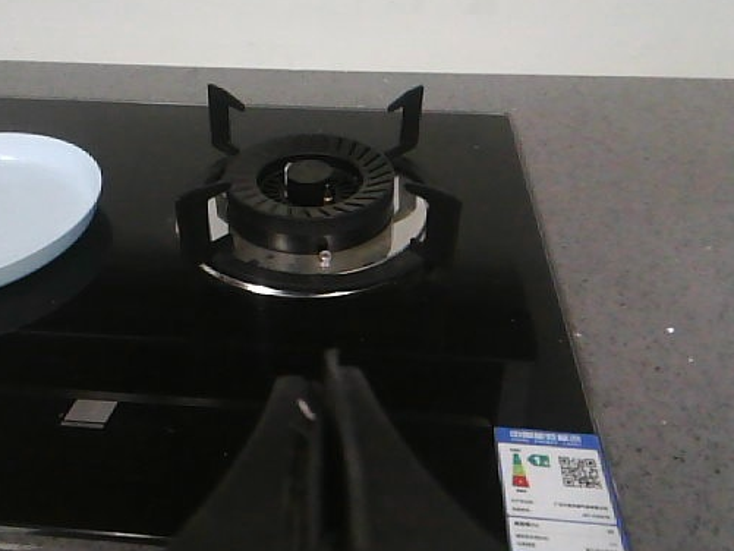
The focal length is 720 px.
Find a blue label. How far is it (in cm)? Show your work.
Position in the image: (557, 476)
Edges: (504, 510), (616, 495)
Size in pixels = √((616 − 504)² + (510 − 495)²) = 113 px
Actual size ≈ 4.8 cm
Distance = focal length × actual size / size in pixels = 720 × 4.8 / 113 = 30.6 cm
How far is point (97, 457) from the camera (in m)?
0.32
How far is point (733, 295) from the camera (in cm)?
42.1
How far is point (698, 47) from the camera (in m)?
0.69
